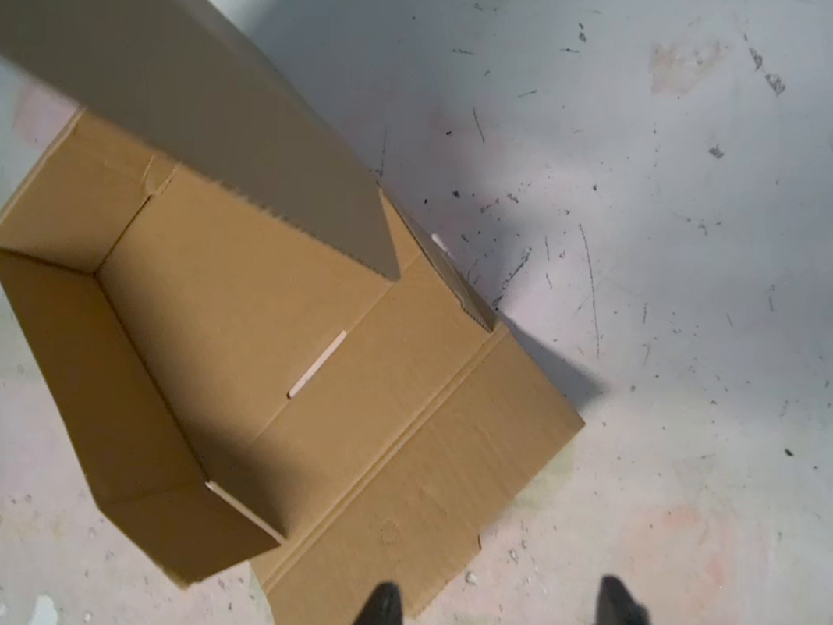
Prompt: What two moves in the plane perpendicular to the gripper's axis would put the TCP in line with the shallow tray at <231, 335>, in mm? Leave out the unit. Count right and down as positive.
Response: [-129, 43]

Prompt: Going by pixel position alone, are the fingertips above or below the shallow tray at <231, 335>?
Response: below

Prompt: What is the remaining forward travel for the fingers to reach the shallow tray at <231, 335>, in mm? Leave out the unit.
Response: 165

